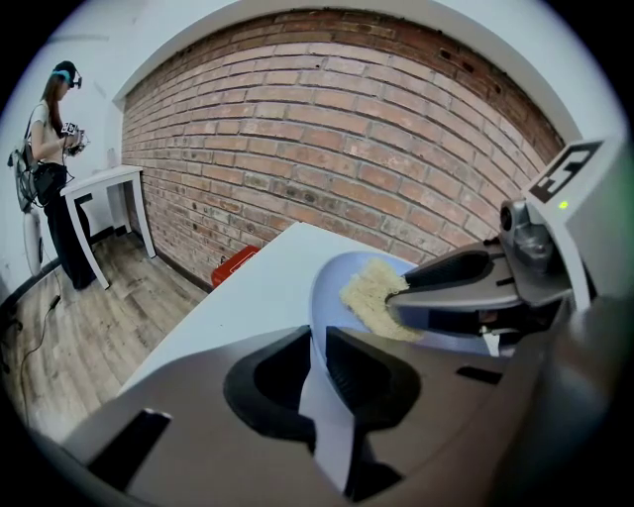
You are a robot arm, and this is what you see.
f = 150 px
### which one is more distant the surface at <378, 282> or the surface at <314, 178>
The surface at <314, 178>

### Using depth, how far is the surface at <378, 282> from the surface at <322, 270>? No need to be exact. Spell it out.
Six centimetres

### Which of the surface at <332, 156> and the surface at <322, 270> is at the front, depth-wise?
The surface at <322, 270>

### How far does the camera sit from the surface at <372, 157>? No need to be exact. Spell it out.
Thirty-five centimetres

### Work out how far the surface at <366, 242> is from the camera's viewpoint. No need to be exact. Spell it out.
Forty-six centimetres

